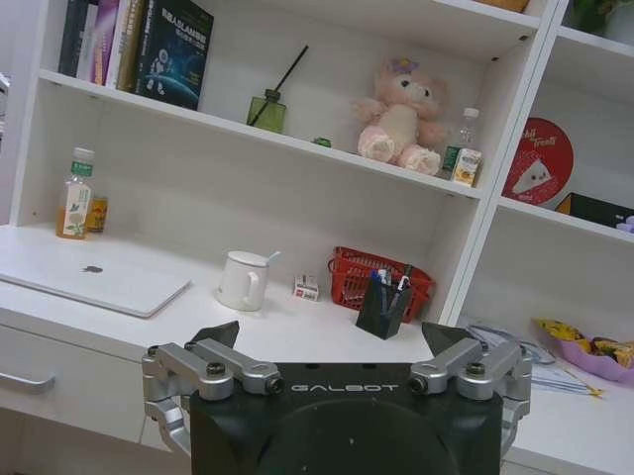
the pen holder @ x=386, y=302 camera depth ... 31 in
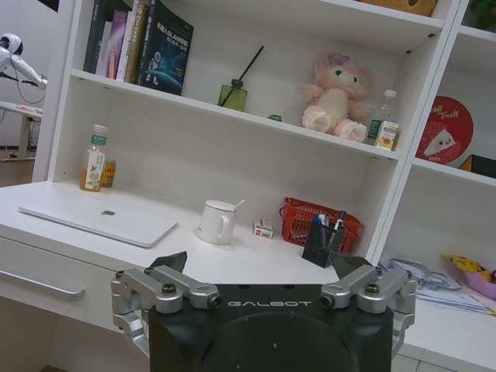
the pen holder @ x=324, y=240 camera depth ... 32 in
